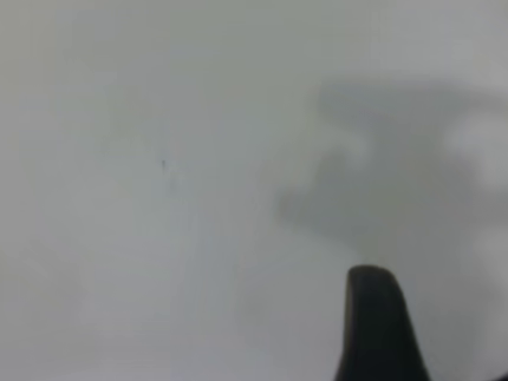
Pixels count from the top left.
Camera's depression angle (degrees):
73 degrees
